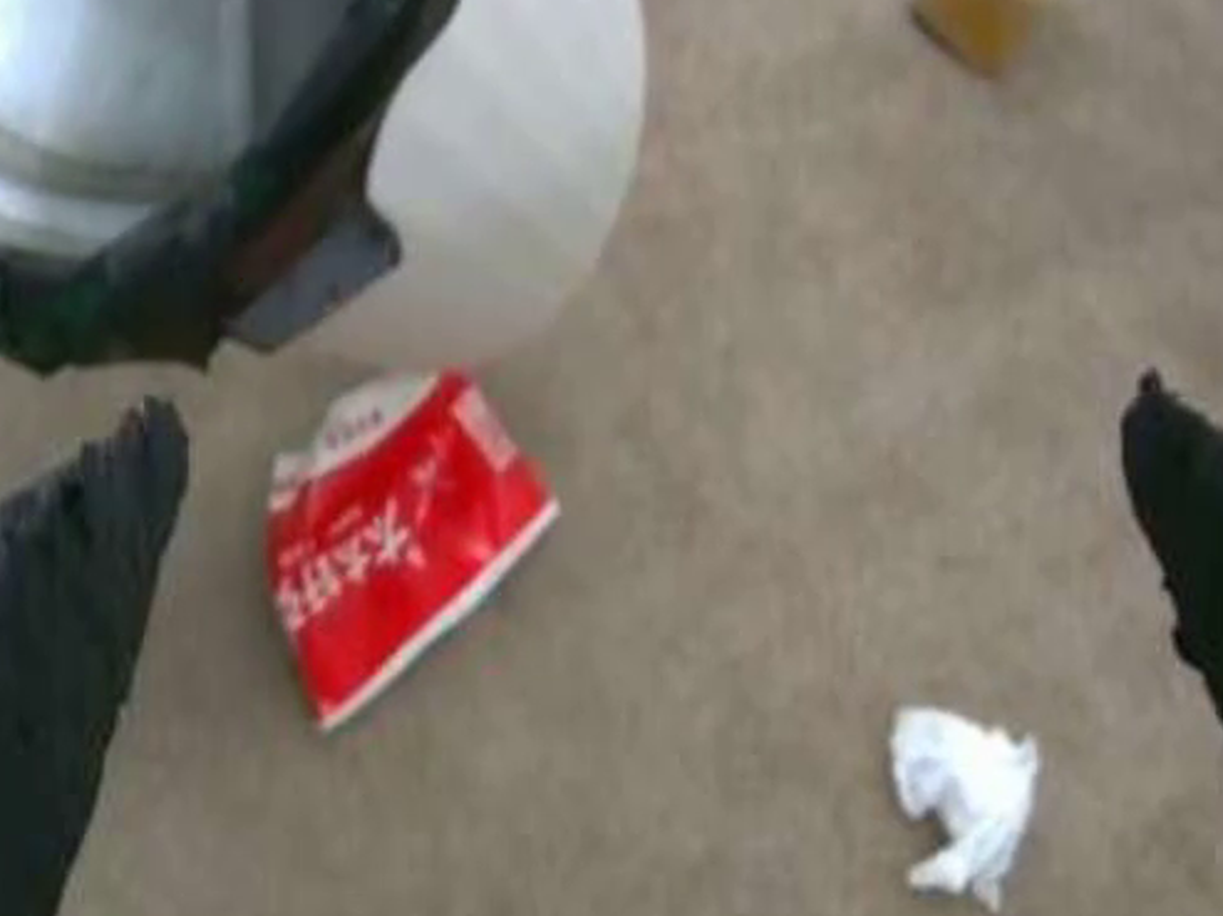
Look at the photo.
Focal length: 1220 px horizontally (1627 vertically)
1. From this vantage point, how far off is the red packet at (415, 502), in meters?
0.63 m, roughly.
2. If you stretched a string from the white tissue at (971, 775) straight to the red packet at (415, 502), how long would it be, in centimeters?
About 31 cm apart.
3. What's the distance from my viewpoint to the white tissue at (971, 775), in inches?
Somewhere near 25 in.
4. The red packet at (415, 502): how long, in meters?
Estimated 0.15 m.
